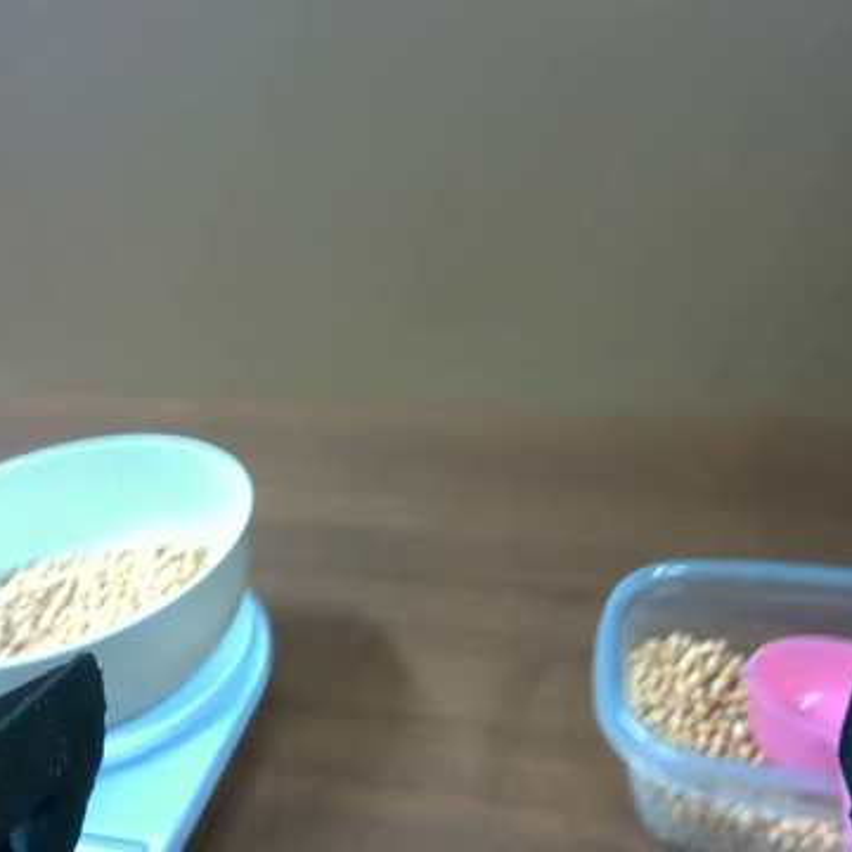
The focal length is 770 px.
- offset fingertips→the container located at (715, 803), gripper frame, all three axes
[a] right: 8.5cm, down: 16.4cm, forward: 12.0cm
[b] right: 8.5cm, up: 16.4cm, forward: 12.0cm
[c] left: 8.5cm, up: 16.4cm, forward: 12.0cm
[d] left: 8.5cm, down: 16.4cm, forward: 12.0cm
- [a]
